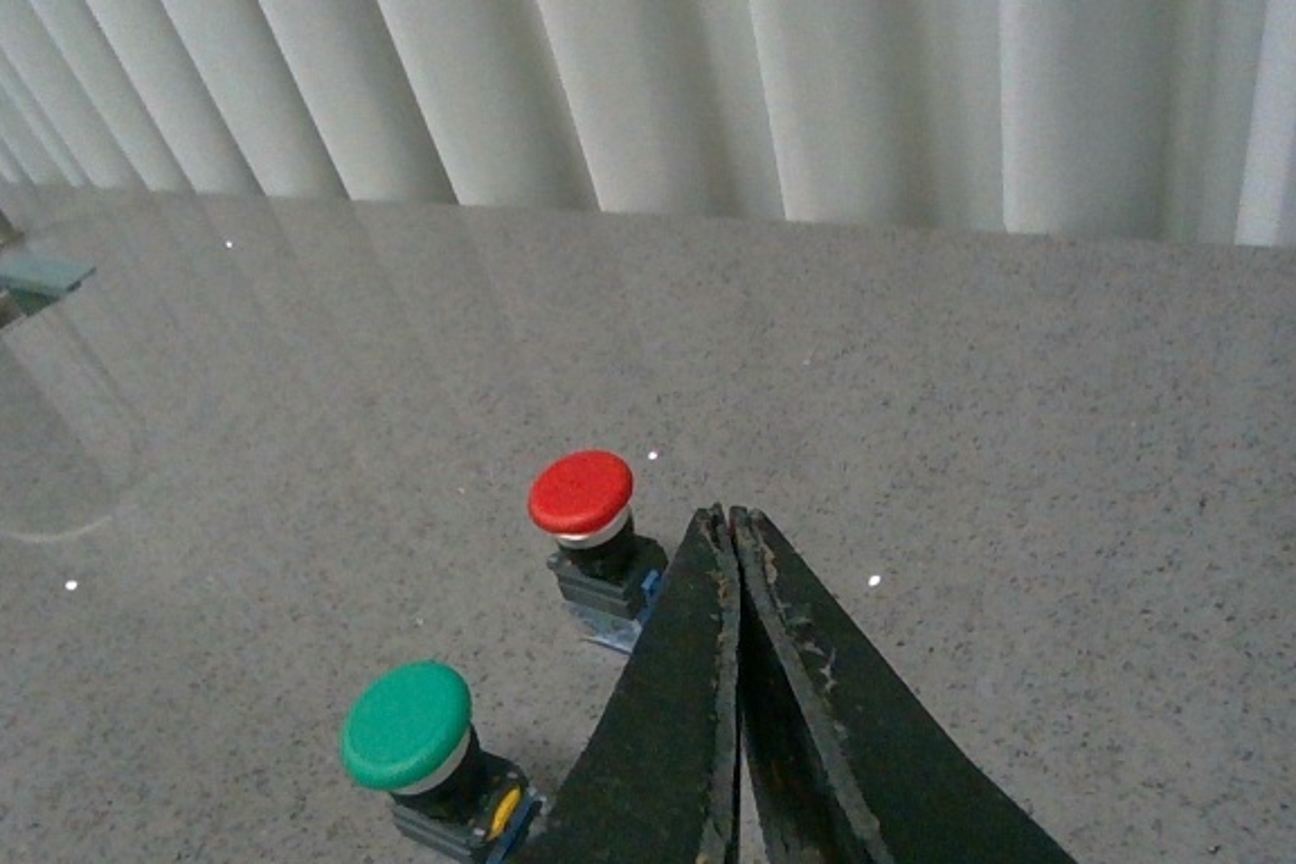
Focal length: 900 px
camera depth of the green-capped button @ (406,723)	25.0cm.
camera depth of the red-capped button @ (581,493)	30.6cm.
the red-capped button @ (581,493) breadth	3.5cm.
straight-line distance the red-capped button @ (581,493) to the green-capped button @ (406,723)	9.1cm.
